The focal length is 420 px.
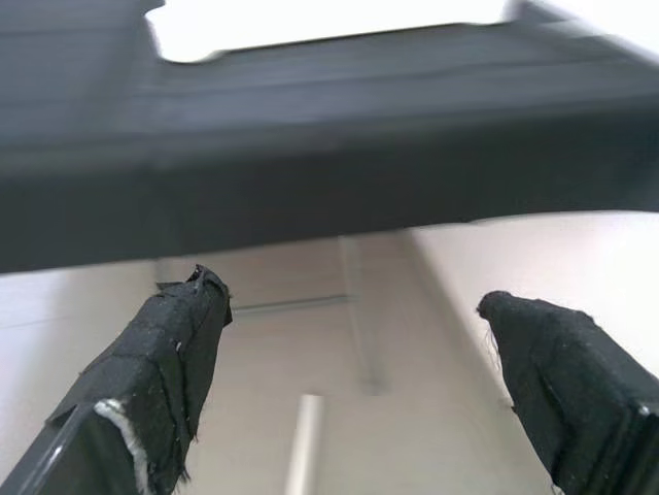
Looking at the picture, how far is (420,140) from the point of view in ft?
1.029

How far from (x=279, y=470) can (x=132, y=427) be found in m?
0.849

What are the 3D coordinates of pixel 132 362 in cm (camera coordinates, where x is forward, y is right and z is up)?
(6.4, -3.1, -1.8)

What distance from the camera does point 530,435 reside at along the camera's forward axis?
0.080 meters

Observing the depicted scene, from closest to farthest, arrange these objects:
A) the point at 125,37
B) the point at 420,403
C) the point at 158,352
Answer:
the point at 158,352
the point at 125,37
the point at 420,403

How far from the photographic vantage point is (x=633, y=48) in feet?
1.284

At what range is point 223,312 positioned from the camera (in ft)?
0.314

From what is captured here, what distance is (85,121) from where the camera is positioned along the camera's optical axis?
1.008 ft

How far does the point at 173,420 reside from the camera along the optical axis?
70mm

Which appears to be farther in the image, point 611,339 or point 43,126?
point 43,126

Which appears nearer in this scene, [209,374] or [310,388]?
[209,374]

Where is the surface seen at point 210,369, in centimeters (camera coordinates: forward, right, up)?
(8.6, -2.5, -2.5)

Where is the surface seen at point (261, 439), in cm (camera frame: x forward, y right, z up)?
(83.8, -14.3, -38.8)

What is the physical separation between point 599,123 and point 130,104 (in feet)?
1.198

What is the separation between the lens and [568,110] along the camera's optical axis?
0.317 metres

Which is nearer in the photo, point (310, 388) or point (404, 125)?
point (404, 125)

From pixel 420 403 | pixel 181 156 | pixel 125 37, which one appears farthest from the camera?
pixel 420 403

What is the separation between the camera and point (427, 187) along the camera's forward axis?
33.8 cm

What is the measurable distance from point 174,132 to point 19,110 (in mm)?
131

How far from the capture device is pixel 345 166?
31.9 cm

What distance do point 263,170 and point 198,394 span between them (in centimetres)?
24.9

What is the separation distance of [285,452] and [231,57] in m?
0.725

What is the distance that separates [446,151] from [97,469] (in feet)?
1.004
